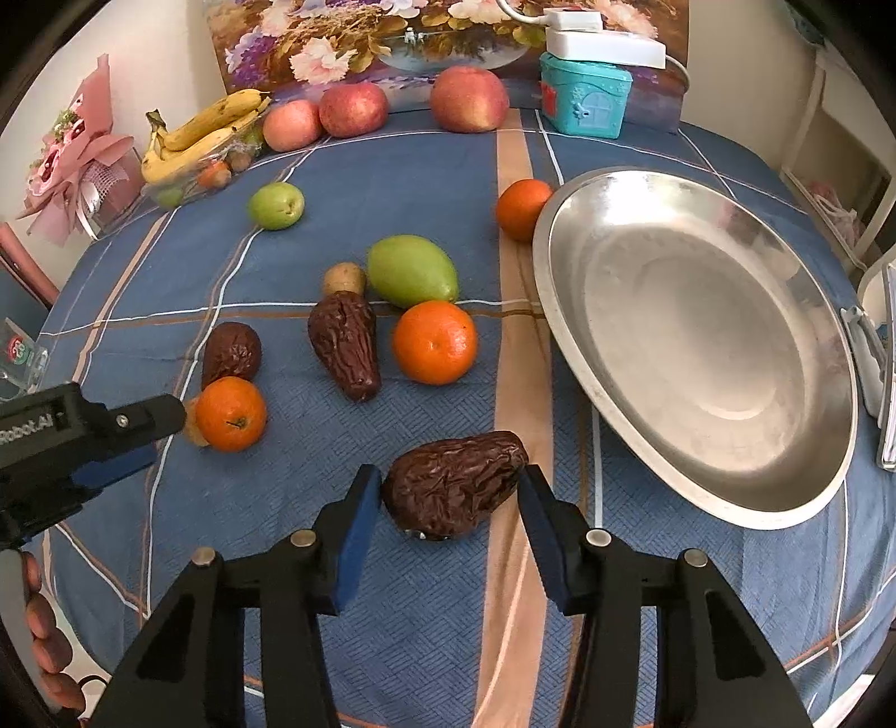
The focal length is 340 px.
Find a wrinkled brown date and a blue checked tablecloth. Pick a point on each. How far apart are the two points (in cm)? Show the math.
Wrinkled brown date: at (453, 481), depth ≈ 11.0 cm
Blue checked tablecloth: at (437, 167), depth ≈ 22.7 cm
Offset in the image plane ≈ 19.9 cm
Depth offset = 22.7 − 11.0 = 11.7 cm
Distance = √(offset in the image plane² + depth offset²) = √(19.9² + 11.7²) = 23.1 cm
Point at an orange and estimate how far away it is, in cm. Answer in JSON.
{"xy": [231, 413], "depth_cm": 13.0}
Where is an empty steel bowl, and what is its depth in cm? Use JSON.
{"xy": [699, 335], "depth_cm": 15.1}
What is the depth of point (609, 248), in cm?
17.7
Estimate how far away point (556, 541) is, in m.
0.075
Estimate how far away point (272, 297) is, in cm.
19.0
